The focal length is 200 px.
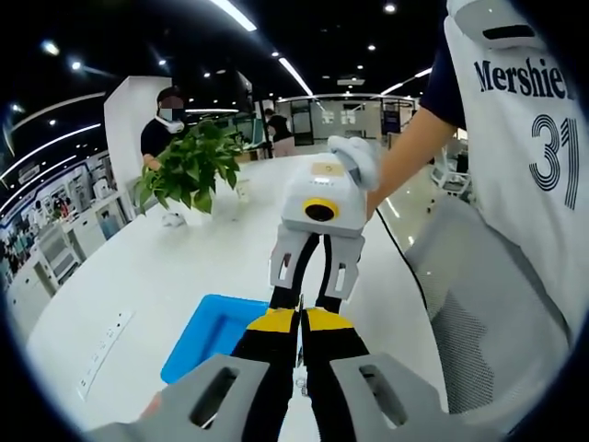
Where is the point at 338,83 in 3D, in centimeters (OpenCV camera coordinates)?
(117.9, -402.4, 450.4)

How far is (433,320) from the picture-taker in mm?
254

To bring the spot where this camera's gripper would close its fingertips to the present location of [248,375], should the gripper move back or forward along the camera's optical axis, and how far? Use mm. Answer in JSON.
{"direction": "back", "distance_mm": 69}

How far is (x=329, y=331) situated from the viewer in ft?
0.27

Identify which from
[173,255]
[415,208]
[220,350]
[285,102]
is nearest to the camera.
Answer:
[220,350]

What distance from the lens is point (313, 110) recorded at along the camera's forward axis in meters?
5.44

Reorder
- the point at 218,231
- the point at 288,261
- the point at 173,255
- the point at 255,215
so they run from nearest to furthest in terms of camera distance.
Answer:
the point at 288,261 → the point at 173,255 → the point at 218,231 → the point at 255,215

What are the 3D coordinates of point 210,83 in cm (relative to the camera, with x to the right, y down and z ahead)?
(-199.3, -316.5, 326.3)

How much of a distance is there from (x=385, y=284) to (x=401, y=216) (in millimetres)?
2001

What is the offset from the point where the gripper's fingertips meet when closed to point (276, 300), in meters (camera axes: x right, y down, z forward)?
(-0.023, 0.013, 0.051)

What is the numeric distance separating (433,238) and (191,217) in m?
0.71

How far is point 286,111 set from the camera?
18.160 feet

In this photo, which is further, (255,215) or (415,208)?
(415,208)

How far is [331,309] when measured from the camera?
157 millimetres

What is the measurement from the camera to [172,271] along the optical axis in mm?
412

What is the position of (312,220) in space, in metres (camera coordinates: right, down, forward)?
(0.013, -0.001, 0.165)

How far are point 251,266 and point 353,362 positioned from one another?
1.264 ft

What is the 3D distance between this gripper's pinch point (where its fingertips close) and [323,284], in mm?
59

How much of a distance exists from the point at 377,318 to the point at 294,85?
5.91 meters

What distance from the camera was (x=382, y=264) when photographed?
1.209ft

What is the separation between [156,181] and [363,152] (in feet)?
1.96

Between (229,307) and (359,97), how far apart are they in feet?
21.64

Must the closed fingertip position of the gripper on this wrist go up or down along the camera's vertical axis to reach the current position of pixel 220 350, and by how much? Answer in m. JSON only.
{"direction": "down", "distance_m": 0.137}

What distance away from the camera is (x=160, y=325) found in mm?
262

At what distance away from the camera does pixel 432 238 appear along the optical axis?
0.32 metres

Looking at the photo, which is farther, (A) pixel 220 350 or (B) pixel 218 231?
(B) pixel 218 231
